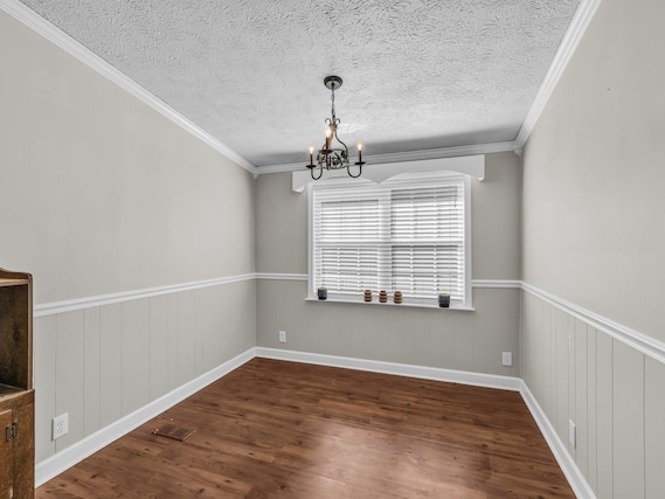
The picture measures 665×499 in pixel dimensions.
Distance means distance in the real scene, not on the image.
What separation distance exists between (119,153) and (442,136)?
2771mm

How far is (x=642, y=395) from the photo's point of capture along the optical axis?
4.18 ft

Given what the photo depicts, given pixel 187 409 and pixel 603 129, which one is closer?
pixel 603 129

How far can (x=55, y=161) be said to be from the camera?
6.33ft

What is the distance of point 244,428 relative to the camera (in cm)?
253

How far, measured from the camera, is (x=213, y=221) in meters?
3.43

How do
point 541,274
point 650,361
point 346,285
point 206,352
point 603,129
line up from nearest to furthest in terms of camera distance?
point 650,361 → point 603,129 → point 541,274 → point 206,352 → point 346,285

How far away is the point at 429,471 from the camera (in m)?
2.06

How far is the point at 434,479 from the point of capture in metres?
1.99

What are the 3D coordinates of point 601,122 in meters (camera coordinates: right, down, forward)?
(1.22, -0.58, 1.54)

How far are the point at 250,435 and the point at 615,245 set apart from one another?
2461 mm

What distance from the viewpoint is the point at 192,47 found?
1.94 metres

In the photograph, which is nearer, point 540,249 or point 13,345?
point 13,345

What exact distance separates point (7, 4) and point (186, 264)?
1.97 m

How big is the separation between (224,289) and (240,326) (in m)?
0.56

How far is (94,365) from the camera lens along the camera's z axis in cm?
217

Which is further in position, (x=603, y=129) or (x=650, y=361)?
(x=603, y=129)

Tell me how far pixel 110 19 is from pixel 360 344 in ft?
11.3

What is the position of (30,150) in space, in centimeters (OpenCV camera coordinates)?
(-164, -54, 180)

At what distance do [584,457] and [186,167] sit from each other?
3468mm

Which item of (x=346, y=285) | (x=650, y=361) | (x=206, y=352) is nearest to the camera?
(x=650, y=361)

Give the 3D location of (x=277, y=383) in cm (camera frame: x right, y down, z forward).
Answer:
(-56, 136, 339)

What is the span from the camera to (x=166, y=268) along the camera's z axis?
280cm
